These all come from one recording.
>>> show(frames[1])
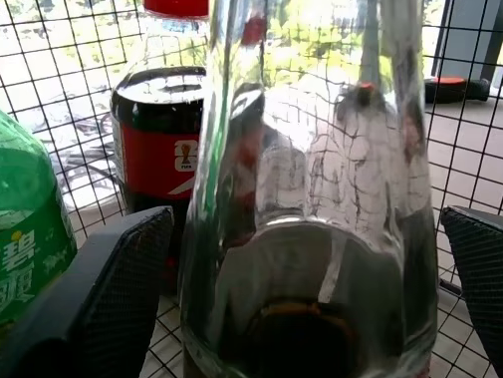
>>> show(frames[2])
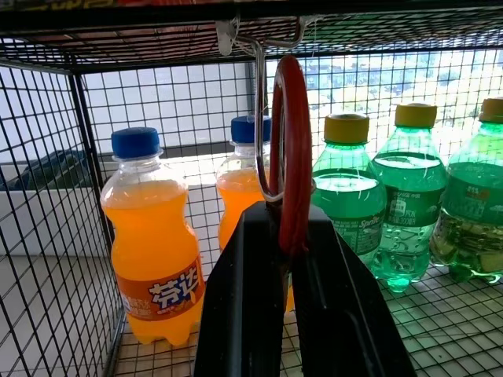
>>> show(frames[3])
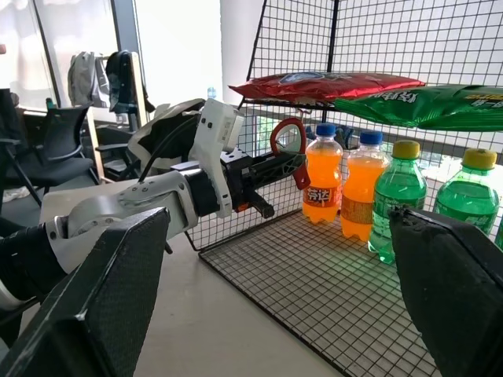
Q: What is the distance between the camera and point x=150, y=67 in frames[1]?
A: The depth is 17 cm.
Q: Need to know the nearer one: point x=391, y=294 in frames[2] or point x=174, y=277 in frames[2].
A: Should be point x=174, y=277 in frames[2].
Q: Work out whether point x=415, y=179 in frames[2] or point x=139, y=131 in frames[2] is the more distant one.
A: Point x=415, y=179 in frames[2] sits farther back.
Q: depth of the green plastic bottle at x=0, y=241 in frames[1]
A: Depth: 11 cm.
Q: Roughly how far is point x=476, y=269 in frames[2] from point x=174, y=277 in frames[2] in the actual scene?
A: The distance is about 27 cm.
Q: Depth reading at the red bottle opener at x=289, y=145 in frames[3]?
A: About 36 cm.
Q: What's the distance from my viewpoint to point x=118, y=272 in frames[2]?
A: Approximately 21 cm.
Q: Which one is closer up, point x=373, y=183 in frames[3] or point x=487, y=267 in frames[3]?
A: I'd say point x=487, y=267 in frames[3].
